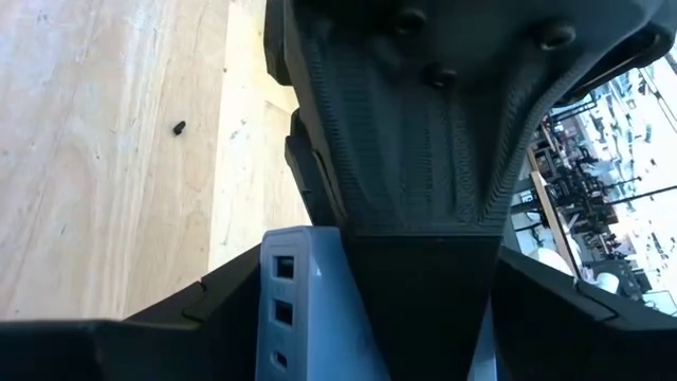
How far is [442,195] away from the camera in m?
0.062

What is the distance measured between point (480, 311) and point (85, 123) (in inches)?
9.02

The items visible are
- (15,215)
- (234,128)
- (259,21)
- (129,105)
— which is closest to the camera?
(15,215)

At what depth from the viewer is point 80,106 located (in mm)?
199

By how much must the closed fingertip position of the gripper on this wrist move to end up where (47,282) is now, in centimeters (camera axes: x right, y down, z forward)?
(-15.2, 2.5, 5.3)

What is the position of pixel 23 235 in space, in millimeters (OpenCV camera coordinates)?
(-151, 21, 161)

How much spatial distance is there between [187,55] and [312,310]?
0.894ft

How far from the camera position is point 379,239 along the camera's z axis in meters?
0.063

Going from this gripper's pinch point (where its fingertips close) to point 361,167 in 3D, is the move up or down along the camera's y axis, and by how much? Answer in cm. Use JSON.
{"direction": "up", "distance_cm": 2.3}

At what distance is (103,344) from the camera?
37mm

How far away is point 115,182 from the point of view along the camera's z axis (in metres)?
0.200

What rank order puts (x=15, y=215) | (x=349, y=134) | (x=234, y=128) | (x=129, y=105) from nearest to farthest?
1. (x=349, y=134)
2. (x=15, y=215)
3. (x=129, y=105)
4. (x=234, y=128)

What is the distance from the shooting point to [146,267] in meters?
0.198

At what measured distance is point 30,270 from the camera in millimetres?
159

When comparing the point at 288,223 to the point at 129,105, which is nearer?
the point at 129,105

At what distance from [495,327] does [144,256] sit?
19.1 centimetres

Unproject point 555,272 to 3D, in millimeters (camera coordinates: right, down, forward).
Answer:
(50, 19, 78)

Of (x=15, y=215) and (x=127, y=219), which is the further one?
(x=127, y=219)

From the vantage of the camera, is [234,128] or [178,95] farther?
[234,128]

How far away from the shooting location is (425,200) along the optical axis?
0.062 metres

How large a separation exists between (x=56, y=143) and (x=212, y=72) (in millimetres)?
135

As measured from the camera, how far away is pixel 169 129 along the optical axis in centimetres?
23.9

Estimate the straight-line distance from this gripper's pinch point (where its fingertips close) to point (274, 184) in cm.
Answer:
20.5

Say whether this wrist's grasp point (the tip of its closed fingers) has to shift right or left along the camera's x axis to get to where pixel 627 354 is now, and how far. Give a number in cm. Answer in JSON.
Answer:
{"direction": "right", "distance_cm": 3.3}

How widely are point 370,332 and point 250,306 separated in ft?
0.090

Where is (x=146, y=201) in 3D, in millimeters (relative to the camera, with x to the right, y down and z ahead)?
(-120, 6, 211)
